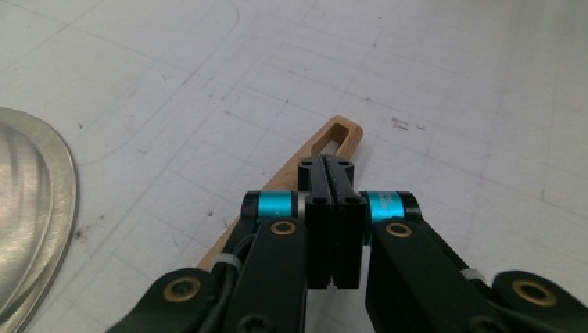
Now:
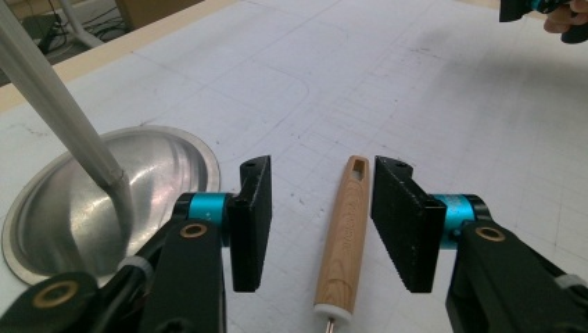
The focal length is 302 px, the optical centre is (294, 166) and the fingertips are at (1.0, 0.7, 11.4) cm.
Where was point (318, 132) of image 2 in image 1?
[255, 86]
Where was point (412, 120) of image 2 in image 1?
[409, 48]
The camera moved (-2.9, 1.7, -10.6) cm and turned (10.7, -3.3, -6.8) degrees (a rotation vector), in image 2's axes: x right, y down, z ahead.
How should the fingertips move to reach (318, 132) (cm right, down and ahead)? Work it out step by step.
Match in image 1: (255, 86)
Lens distortion: small
With the camera's turn undone = (255, 86) rotated by (-10.7, 3.3, 6.8) degrees = (280, 141)
Shift in x = 280 - 318 = -38 px
Pixels from centre = 280 - 294 = -14 px
Depth = (focal length · move right - pixels from centre · move ahead) / shift = (302 · (-2.9) - (-14) · (-10.6)) / (-38) = (-875.8 - 148.4) / (-38) = -1024.2 / (-38) = 27.0 cm
Right of the camera = (x - centre x) · depth / focal length = (318 - 294) · 27.0 / 302 = 2.1 cm
Down from the camera = (y - centre y) · depth / focal length = (132 - 166) · 27.0 / 302 = -3.0 cm
From the fingertips = (right, down, depth) - fingertips = (2.1, -3.0, 27.0) - (1.0, 0.7, 11.4) = (1.1, -3.7, 15.6) cm
Between the fingers? no
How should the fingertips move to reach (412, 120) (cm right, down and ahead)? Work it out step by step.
Match in image 1: (409, 48)
Lens distortion: small
With the camera's turn undone = (409, 48) rotated by (-10.7, 3.3, 6.8) degrees = (433, 122)
Shift in x = 433 - 412 = 21 px
Pixels from centre = 433 - 294 = 139 px
Depth = (focal length · move right - pixels from centre · move ahead) / shift = (302 · (-2.9) - 139 · (-10.6)) / 21 = (-875.8 - (-1473.4)) / 21 = 597.6 / 21 = 28.5 cm
Right of the camera = (x - centre x) · depth / focal length = (412 - 294) · 28.5 / 302 = 11.1 cm
Down from the camera = (y - centre y) · depth / focal length = (120 - 166) · 28.5 / 302 = -4.3 cm
From the fingertips = (right, down, depth) - fingertips = (11.1, -4.3, 28.5) - (1.0, 0.7, 11.4) = (10.1, -5.0, 17.1) cm
Between the fingers? no
